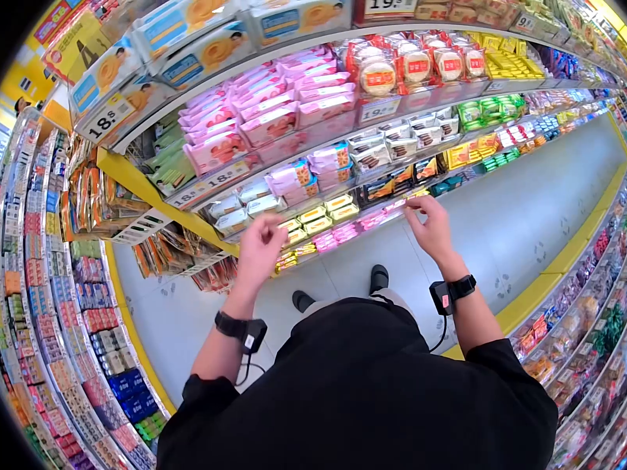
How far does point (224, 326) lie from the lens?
38.9 centimetres

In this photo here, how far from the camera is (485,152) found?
3.062ft

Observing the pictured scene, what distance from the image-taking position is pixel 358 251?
1.604 m

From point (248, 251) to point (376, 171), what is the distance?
0.456m

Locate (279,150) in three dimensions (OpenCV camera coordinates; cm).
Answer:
(-6.9, -16.7, 45.5)

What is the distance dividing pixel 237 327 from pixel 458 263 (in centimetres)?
43.0

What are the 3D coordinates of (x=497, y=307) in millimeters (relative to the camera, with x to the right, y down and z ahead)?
(1491, 596, 1482)

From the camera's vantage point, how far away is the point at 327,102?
1.219ft

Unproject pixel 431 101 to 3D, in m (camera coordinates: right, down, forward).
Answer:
(0.282, -0.334, 0.477)

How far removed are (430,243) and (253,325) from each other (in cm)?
35.3

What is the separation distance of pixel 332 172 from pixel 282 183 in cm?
13.8

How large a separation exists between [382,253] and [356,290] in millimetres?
303

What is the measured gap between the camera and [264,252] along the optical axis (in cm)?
41.3

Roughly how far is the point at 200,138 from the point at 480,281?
205.4cm

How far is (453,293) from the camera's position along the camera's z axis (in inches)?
15.70

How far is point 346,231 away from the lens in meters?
1.146

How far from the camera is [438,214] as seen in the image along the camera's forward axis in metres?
0.420

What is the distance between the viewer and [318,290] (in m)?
1.551
